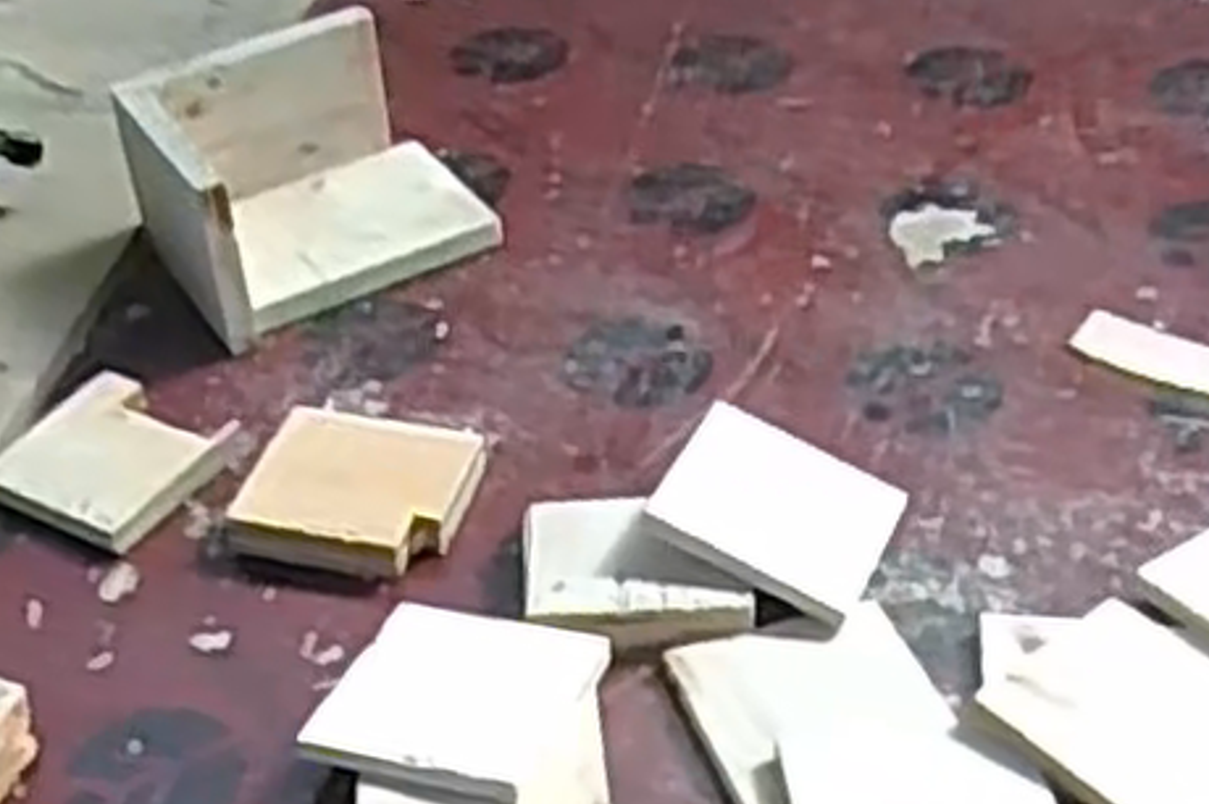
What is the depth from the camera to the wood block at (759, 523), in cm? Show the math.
Opposite edges: (673, 460), (879, 565)
Real size across the view ~ 9.4 cm
Apparent size = sqrt((879 - 673)**2 + (565 - 460)**2) = 231 px
Focal length ~ 1840 px
Distance = focal length * real size / apparent size = 1840 * 9.4 / 231 = 74.9 cm
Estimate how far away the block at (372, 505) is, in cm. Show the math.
Opposite edges: (243, 479), (464, 520)
Real size across the view ~ 9.7 cm
Apparent size = sqrt((464 - 243)**2 + (520 - 479)**2) = 225 px
Distance = focal length * real size / apparent size = 1840 * 9.7 / 225 = 79.3 cm
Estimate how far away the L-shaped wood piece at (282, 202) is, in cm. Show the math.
Opposite edges: (172, 276), (446, 163)
Real size across the view ~ 14.9 cm
Apparent size = sqrt((446 - 172)**2 + (276 - 163)**2) = 296 px
Distance = focal length * real size / apparent size = 1840 * 14.9 / 296 = 92.6 cm
